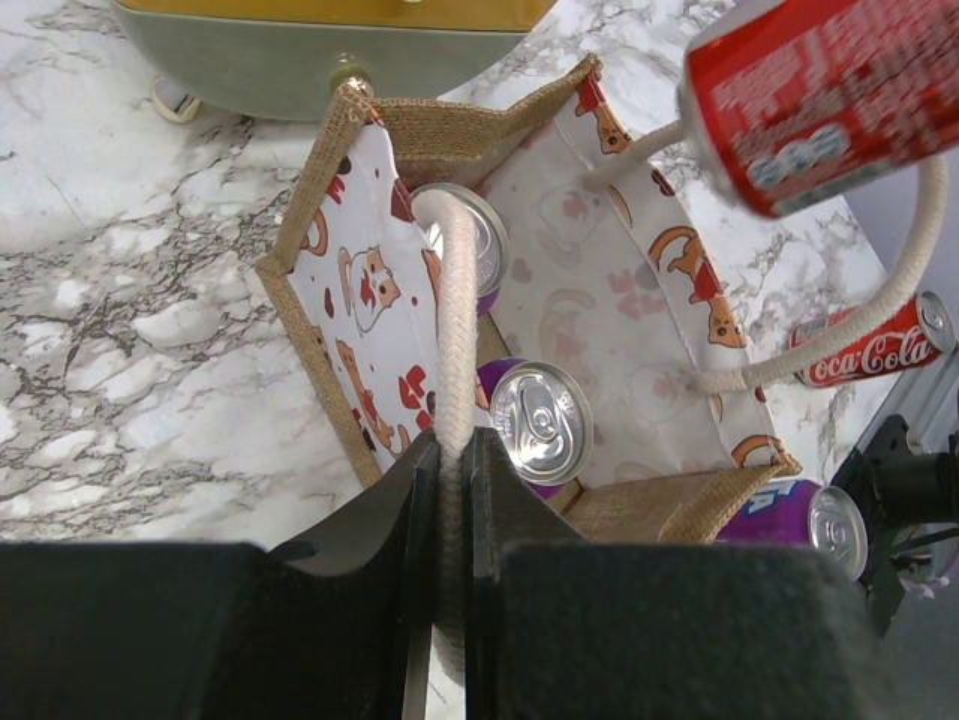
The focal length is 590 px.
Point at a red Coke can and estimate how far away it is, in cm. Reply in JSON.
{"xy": [917, 336], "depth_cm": 46.1}
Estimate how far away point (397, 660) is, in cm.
5.9
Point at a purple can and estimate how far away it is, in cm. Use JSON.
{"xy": [541, 413], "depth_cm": 25.2}
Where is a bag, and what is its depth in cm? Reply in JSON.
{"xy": [610, 293], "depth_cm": 31.9}
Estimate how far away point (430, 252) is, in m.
0.19
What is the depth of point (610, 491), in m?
0.35
